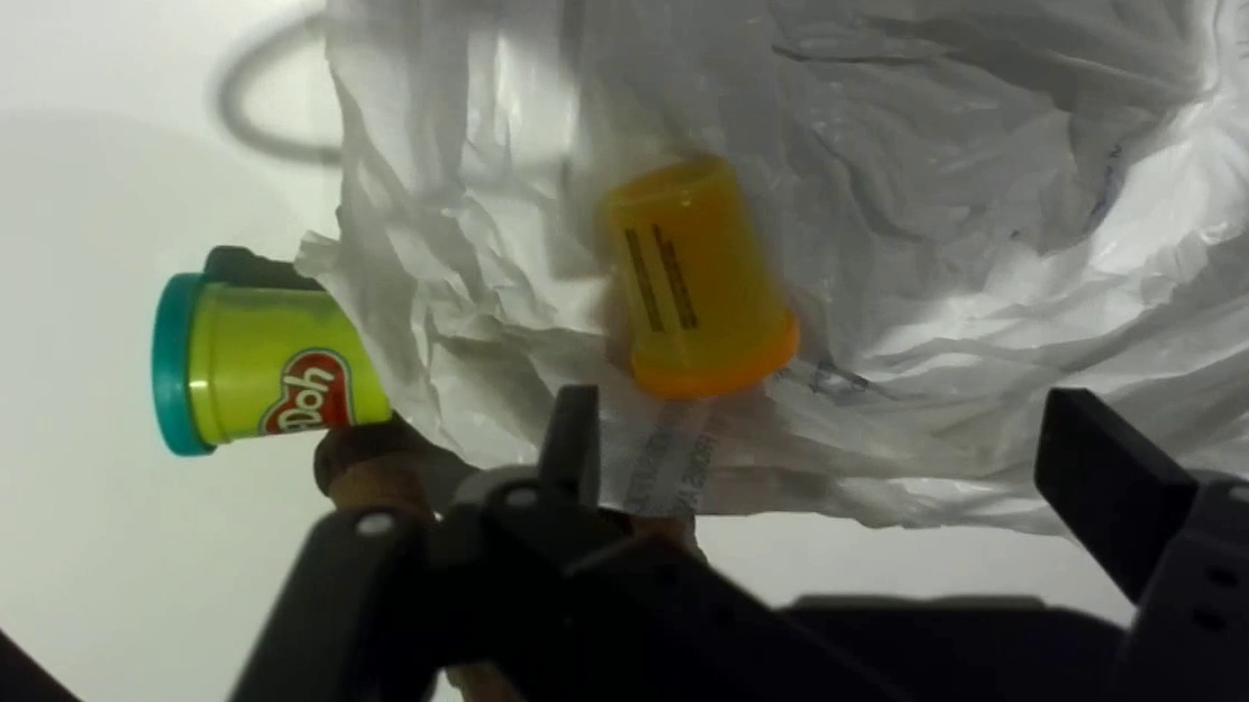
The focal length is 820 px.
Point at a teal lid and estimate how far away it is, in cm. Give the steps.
Position in the image: (182, 290)
Edges: (177, 275), (184, 455)
Size in pixels = √((184 - 177)² + (455 - 275)²) = 180 px
True size ≈ 4.6 cm
Depth = focal length × true size / size in pixels = 820 × 4.6 / 180 = 21.0 cm
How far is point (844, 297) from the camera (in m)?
0.25
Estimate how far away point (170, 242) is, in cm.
24.2
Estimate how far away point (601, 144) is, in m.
0.23
